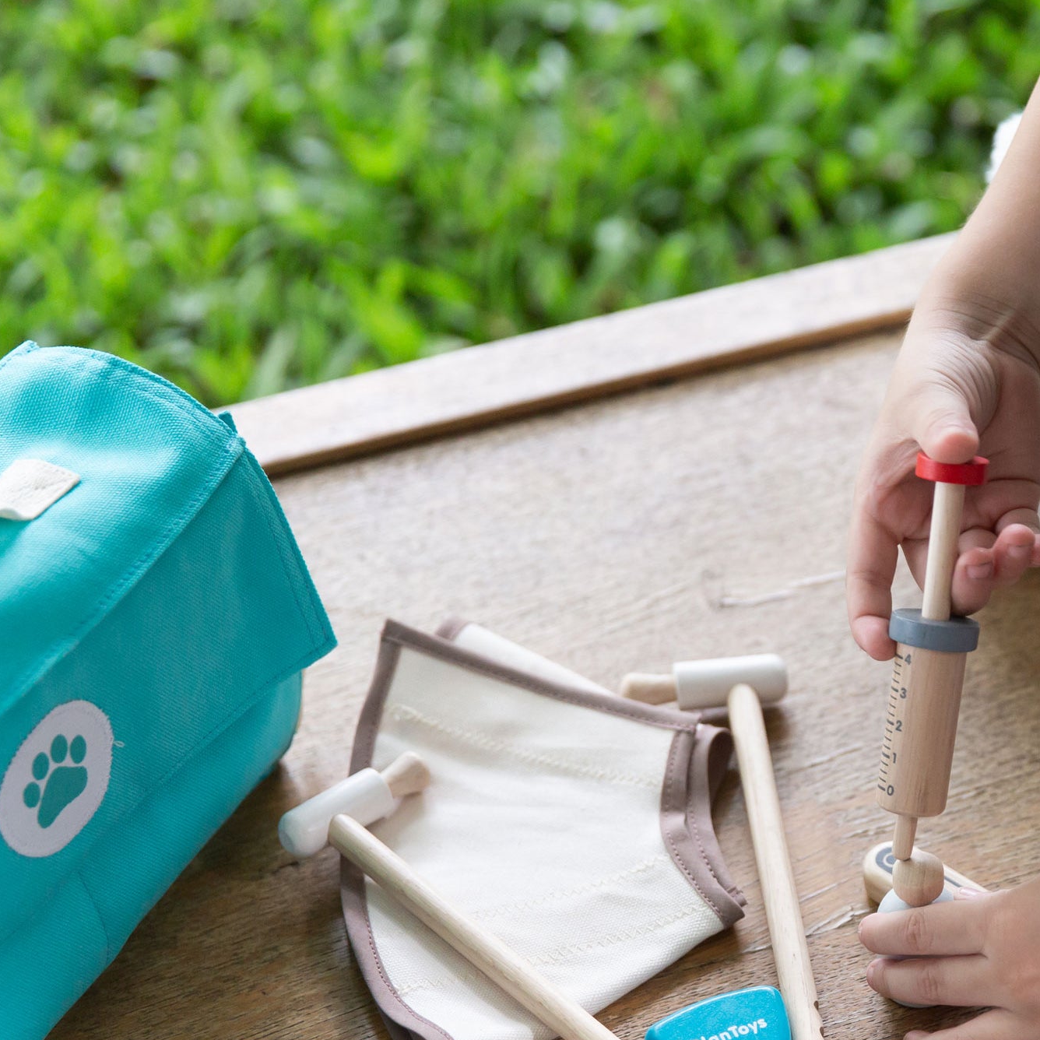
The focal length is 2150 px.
The wooden toy syringe — real length?
[1] 0.27 m
[2] 0.14 m
-> [2]
How far away from the viewer does the wooden toy syringe sit?
[1] 0.68 m
[2] 0.37 m
[3] 0.20 m
[4] 0.11 m
-> [1]
